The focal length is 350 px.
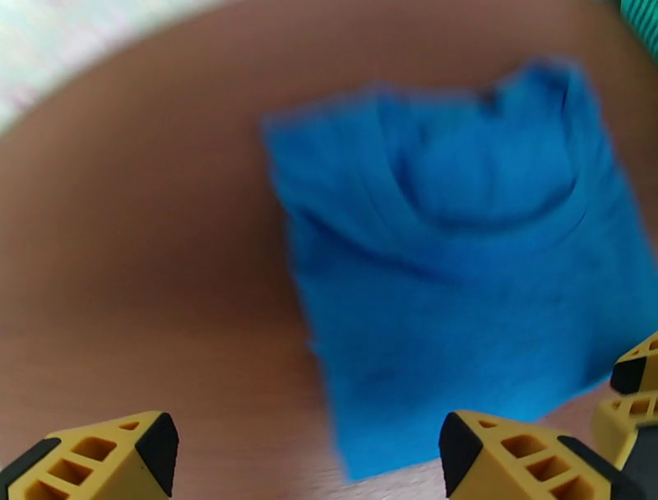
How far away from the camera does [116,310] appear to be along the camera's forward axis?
0.21 m

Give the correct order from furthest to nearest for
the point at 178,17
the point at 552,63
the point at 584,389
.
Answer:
the point at 178,17 > the point at 552,63 > the point at 584,389

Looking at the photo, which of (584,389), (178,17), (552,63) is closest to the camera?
(584,389)

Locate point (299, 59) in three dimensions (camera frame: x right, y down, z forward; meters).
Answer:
(-0.011, -0.142, 0.215)

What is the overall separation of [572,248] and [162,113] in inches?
11.75

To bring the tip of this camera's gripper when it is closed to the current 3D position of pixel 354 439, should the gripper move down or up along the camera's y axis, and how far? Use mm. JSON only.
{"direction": "down", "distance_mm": 51}

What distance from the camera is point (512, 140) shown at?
0.593ft

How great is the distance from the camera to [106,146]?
0.23 m

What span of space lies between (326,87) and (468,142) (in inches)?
3.88

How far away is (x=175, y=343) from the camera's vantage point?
19.7cm

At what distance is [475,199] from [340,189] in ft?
0.26

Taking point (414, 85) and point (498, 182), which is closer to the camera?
point (498, 182)

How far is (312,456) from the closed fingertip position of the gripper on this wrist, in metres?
0.11

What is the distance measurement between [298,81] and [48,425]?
351 millimetres

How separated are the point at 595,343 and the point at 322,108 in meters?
0.24

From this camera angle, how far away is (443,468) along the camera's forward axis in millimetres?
87

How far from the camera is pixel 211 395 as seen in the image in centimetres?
19.0

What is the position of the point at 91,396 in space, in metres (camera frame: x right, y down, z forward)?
(-0.167, 0.102, 0.200)

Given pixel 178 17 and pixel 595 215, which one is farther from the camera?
pixel 178 17

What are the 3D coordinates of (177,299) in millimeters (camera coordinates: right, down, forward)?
(-85, 24, 201)

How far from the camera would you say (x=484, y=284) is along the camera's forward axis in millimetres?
175

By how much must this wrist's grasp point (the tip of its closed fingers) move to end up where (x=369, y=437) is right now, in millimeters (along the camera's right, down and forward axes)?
(28, 50, 82)

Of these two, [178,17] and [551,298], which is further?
[178,17]

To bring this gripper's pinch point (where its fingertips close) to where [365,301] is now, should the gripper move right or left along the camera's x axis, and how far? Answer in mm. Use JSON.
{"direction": "right", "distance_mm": 24}

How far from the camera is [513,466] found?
0.06m

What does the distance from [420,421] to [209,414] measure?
0.408 ft

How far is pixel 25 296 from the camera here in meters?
0.22
